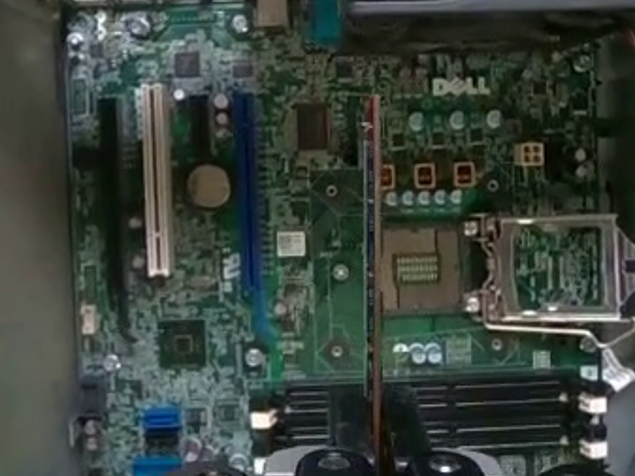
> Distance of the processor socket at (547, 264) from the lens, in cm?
Its depth is about 34.9 centimetres.
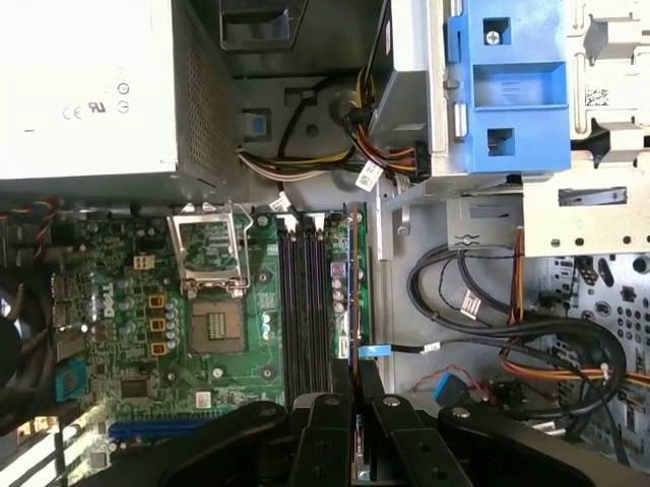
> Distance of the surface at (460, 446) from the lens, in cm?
Its depth is about 10.1 centimetres.
